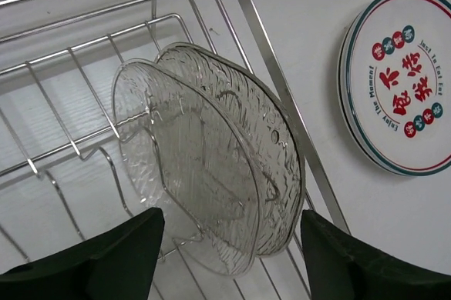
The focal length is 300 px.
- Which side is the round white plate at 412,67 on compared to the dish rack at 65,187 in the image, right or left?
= right
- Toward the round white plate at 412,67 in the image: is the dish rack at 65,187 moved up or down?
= up
